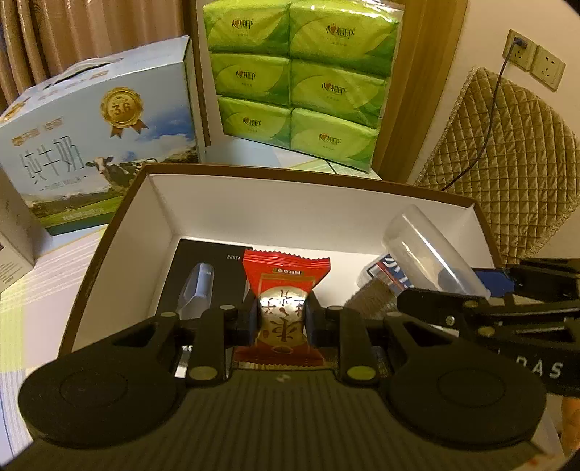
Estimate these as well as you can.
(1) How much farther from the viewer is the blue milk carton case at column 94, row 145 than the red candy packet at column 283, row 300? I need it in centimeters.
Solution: 10.2 centimetres
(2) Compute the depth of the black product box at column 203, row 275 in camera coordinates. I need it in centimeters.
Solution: 24.5 centimetres
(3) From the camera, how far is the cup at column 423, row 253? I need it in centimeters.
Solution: 13.2 centimetres
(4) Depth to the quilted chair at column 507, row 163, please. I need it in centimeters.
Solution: 48.4 centimetres
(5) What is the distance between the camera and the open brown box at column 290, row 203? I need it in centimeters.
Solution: 25.9 centimetres
